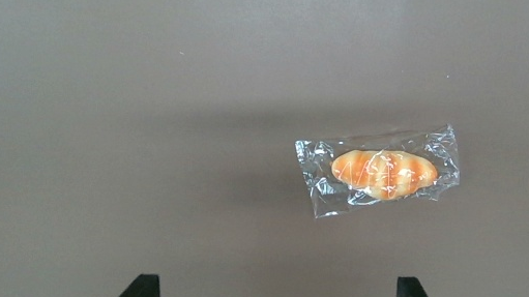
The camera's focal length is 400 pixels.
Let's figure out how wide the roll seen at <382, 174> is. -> approx. 6.2 cm
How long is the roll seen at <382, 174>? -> approx. 12.9 cm
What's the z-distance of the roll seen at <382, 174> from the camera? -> approx. 49.0 cm
